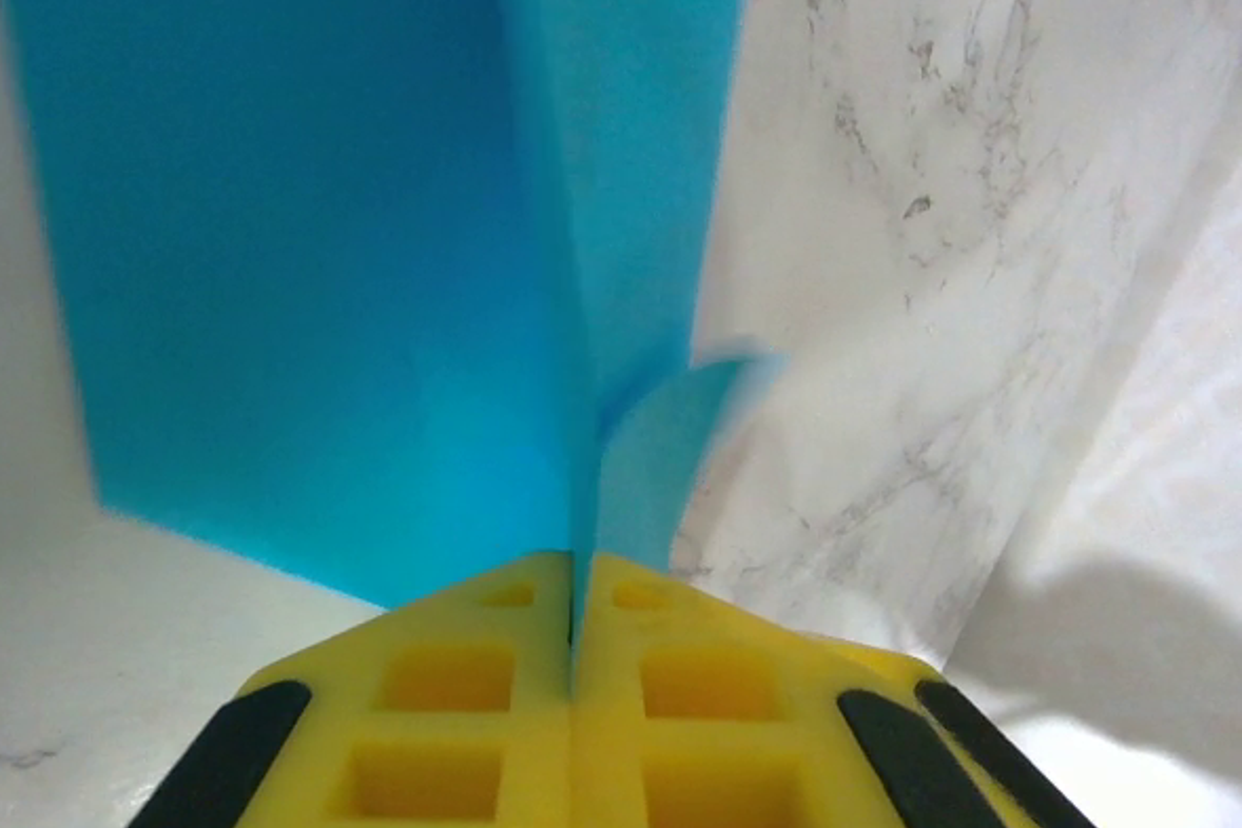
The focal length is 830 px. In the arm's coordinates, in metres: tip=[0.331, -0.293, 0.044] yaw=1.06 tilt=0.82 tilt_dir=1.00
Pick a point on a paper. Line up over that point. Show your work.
Paper: pixel (315, 199)
Going straight down, the gripper lands at: (423, 484)
Gap right in the picture ≈ -0.008 m
Gap up in the picture ≈ 0.043 m
Picture right, in the arm's axes = (cos(yaw), sin(yaw)) = (cos(1.06), sin(1.06)) = (0.489, 0.872)
Picture up, in the arm's axes = (-sin(yaw), cos(yaw)) = (-0.872, 0.489)
Move = gap right × picture right + gap up × picture up = -0.008 × (0.489, 0.872) + 0.043 × (-0.872, 0.489) = (-0.041, 0.014) m
New position = tip + move = (0.331, -0.293) + (-0.041, 0.014) = (0.290, -0.279) m
Distance to move = √((-0.041)² + 0.014²) = 0.043 m
Lined up before the move (within 0.02 m)? 0.043 ≥ 0.02, so no
